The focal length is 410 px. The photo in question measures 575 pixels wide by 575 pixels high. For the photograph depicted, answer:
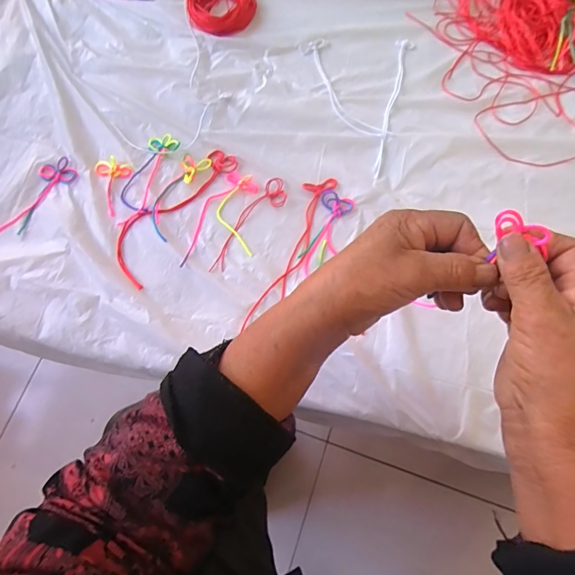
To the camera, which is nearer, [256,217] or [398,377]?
[398,377]

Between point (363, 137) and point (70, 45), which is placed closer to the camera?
point (363, 137)

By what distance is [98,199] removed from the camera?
1.568 feet

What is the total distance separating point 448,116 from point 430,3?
186mm

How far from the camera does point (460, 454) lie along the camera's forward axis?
42.9cm

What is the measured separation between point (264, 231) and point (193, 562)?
310mm

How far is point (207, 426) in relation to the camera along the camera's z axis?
250 millimetres

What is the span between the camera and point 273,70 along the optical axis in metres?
0.523

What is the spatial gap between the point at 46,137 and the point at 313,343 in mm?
469

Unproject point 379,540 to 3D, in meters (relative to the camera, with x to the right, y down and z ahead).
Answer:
(0.176, 0.487, 0.796)

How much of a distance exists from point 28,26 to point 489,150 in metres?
0.649

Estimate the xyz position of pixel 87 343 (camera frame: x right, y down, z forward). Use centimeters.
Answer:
(-21.0, 5.8, 42.7)

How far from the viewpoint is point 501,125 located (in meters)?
0.482

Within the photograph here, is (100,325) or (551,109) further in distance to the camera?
(551,109)

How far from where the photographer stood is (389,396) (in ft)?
1.297

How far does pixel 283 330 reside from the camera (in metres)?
0.255

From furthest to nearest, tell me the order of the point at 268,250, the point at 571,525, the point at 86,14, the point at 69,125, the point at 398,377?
the point at 86,14 > the point at 69,125 > the point at 268,250 > the point at 398,377 > the point at 571,525

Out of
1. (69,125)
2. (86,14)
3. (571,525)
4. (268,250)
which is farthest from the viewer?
(86,14)

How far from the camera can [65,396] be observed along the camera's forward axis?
90.1cm

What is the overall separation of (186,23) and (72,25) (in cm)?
16.4

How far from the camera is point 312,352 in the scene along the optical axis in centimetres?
26.7

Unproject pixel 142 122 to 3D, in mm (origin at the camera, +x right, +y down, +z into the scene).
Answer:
(-183, -208, 511)

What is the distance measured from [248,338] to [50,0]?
634mm
